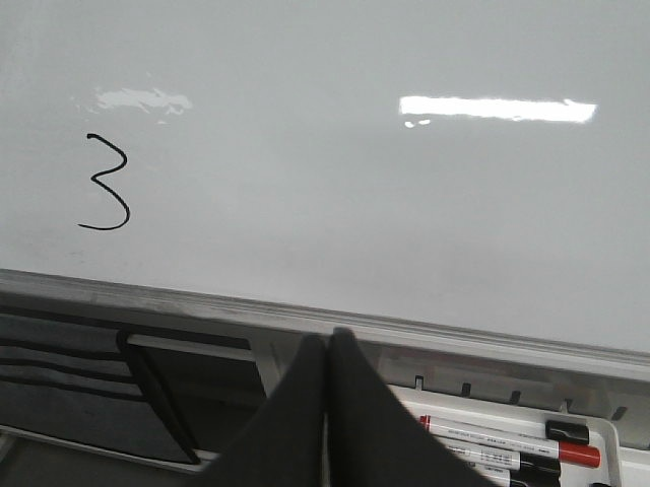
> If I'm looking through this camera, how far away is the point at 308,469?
2.5 inches.
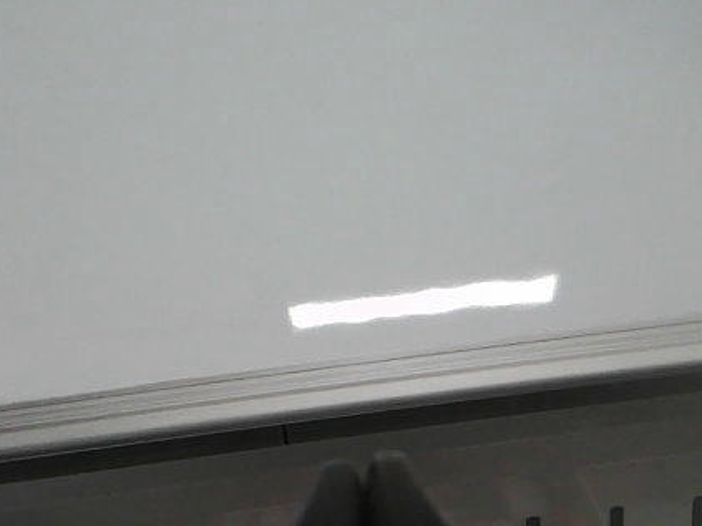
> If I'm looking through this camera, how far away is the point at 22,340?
12.5 inches.
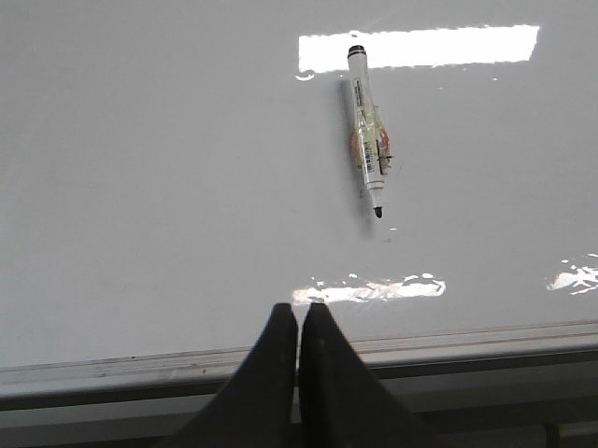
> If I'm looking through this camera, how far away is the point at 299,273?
13.2 inches.
